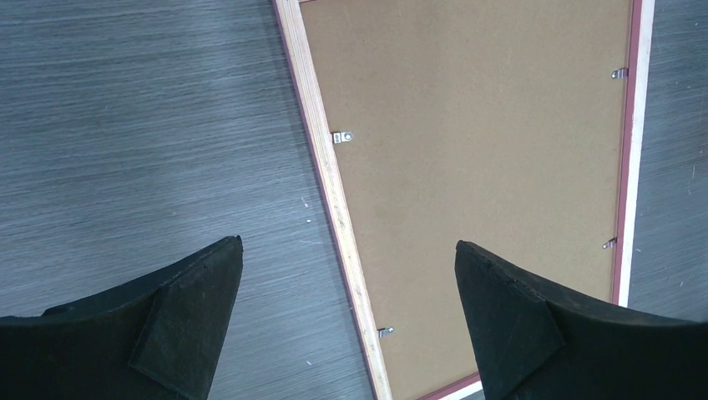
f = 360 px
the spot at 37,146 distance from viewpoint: 24 cm
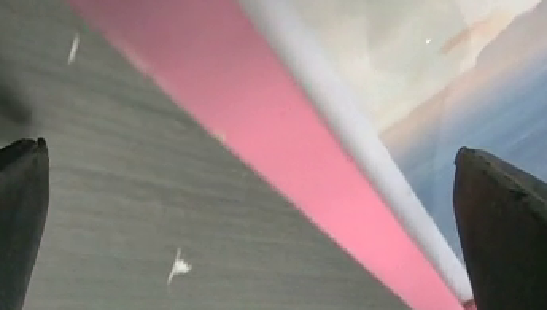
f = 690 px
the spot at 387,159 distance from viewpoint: 23 cm
